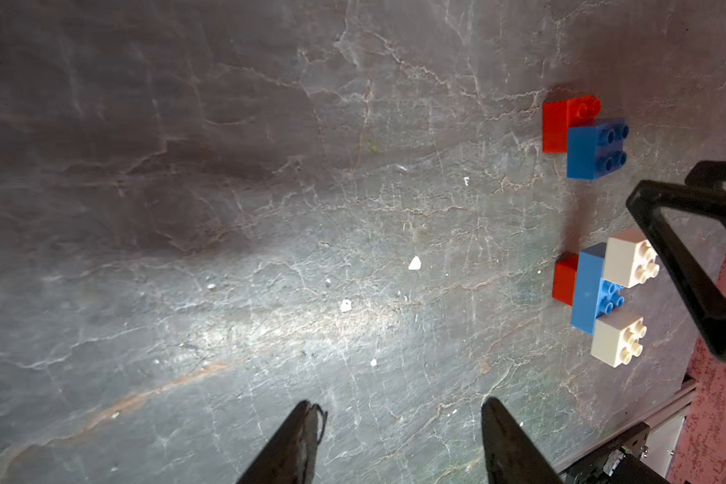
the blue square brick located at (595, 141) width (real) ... 1.4 inches.
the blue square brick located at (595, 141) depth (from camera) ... 7.5 inches.
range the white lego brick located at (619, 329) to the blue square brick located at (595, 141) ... 5.2 inches.
